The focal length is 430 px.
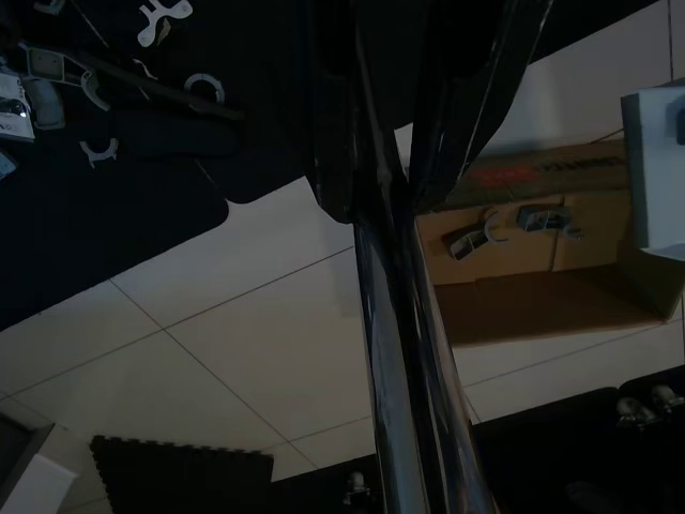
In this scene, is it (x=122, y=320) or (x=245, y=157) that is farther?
(x=122, y=320)

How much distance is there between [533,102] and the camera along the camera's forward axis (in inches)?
24.44

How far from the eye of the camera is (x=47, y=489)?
102.1 cm

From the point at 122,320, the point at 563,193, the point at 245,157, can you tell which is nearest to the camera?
the point at 563,193

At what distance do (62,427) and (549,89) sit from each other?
1.330 m

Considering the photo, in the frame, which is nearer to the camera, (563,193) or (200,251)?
(563,193)

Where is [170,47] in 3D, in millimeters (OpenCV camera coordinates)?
(-236, -294, 572)

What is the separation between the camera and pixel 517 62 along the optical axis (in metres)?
0.063

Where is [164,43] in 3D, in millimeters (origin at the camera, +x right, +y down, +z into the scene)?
(-243, -297, 569)

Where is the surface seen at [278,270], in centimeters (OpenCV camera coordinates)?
(-12.4, 1.4, 81.1)

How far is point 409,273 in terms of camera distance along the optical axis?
0.087m

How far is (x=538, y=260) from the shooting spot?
77.7cm

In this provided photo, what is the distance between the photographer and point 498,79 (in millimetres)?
64

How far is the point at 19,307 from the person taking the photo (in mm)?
850

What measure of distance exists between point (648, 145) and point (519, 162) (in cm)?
18.7

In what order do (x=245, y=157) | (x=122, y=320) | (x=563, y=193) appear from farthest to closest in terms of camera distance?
(x=122, y=320)
(x=245, y=157)
(x=563, y=193)

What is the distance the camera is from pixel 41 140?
64.3cm

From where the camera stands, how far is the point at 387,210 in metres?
0.094

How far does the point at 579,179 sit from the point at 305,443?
3.134 ft

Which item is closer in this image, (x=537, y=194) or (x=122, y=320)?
(x=537, y=194)

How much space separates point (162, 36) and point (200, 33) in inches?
2.03

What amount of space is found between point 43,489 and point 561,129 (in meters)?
1.354
